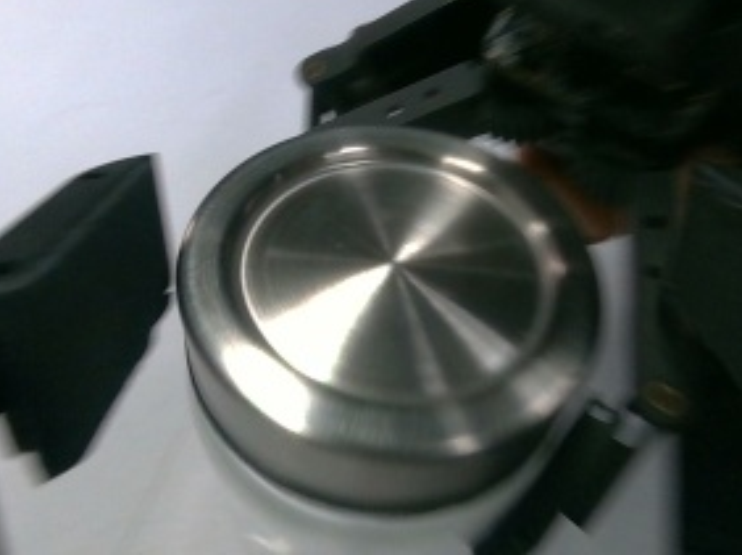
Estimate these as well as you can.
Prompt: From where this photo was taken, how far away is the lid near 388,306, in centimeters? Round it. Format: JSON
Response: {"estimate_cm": 10}

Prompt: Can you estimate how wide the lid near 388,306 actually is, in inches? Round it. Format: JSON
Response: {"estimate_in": 3}

